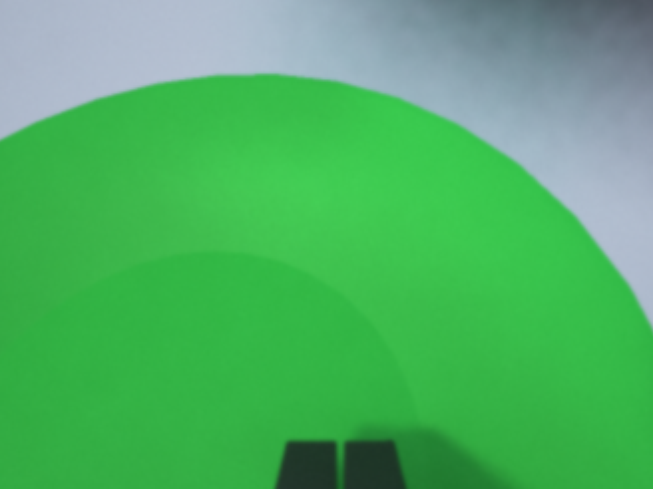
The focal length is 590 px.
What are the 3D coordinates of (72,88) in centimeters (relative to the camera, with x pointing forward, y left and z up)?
(20.1, 8.6, 5.4)

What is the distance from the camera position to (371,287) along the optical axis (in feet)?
0.427

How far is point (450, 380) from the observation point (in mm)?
115

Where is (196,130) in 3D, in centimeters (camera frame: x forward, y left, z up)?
(15.1, 3.3, 3.0)

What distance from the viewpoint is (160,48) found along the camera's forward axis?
20.4 centimetres

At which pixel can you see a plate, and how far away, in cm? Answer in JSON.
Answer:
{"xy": [148, 390], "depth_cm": 13.1}

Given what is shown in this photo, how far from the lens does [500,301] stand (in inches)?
4.44

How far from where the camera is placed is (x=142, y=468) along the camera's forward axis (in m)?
0.122

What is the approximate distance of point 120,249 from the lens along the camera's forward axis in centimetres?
15.1

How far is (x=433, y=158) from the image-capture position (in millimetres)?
127

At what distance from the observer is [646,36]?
0.531ft
